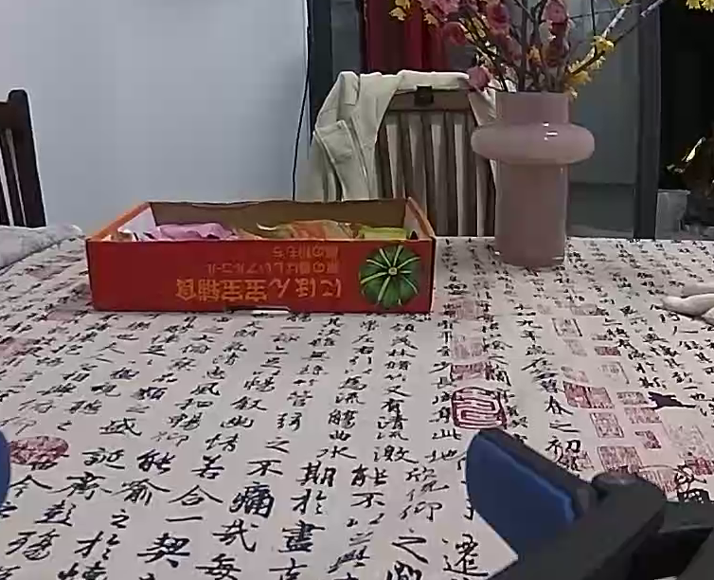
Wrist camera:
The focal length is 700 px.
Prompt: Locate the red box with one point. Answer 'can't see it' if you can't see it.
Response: 262,280

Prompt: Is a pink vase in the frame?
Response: yes

